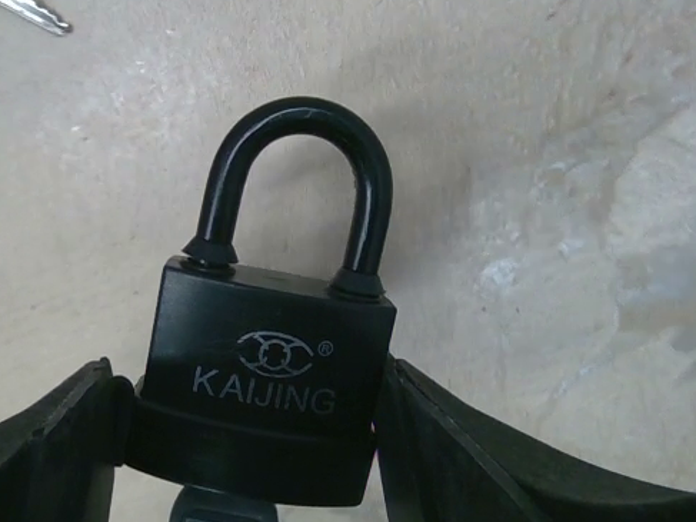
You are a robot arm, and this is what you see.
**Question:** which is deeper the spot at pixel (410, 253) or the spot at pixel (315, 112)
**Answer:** The spot at pixel (410, 253).

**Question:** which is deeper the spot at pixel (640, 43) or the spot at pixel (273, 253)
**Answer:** The spot at pixel (273, 253).

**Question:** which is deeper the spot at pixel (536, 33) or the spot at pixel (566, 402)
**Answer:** The spot at pixel (566, 402).

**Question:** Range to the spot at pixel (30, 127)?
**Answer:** Roughly 18.1 cm.

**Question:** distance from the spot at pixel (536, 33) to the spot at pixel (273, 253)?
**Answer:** Roughly 9.5 cm.

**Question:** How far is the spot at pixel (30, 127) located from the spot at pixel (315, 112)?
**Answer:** Roughly 10.9 cm.

